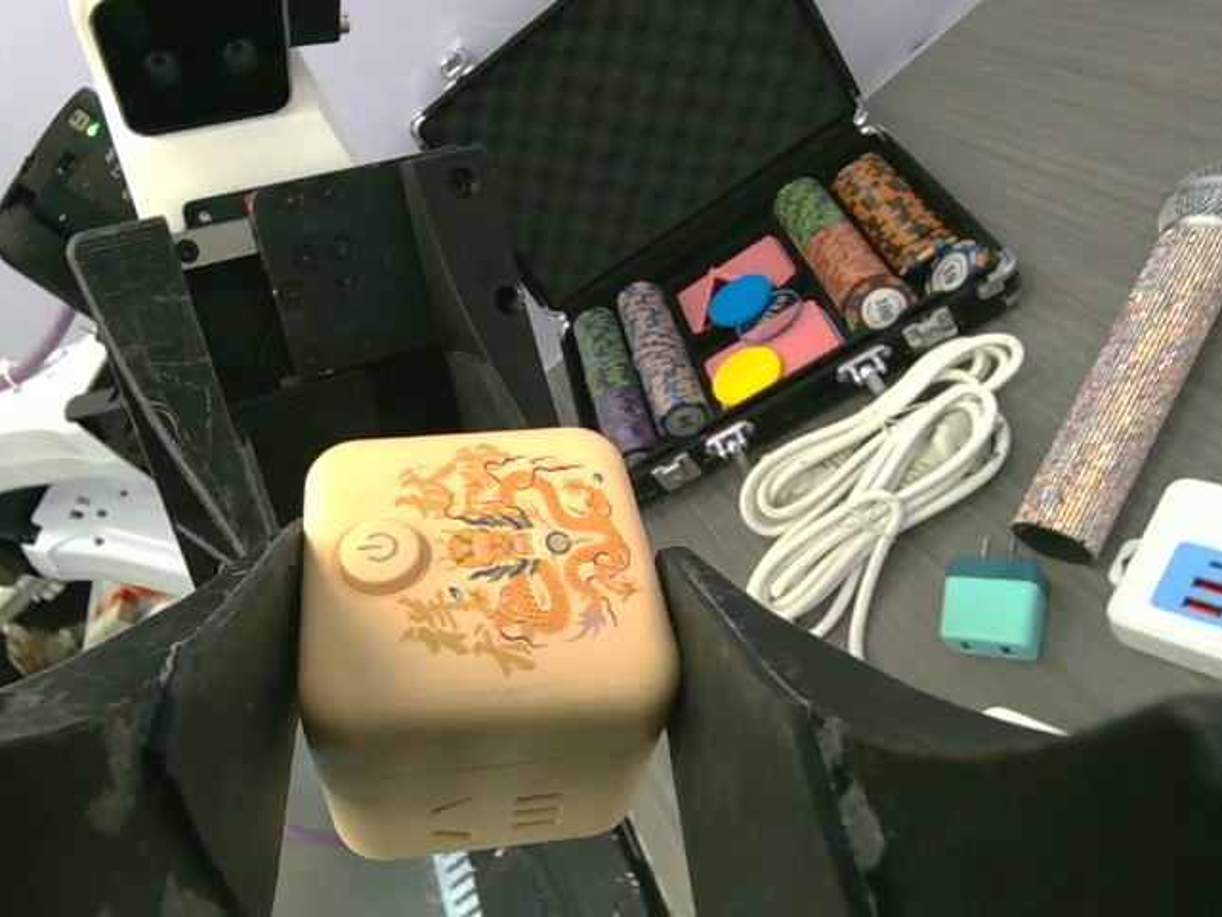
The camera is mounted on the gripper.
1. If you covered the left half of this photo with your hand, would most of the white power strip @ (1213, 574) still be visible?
yes
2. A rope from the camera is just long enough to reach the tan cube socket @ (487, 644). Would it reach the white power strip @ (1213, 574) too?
no
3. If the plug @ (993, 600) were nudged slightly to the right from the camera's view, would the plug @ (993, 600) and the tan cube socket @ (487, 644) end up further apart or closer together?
further apart
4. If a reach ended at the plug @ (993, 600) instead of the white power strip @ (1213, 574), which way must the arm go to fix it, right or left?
right
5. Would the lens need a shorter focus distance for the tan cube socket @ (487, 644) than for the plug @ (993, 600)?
yes
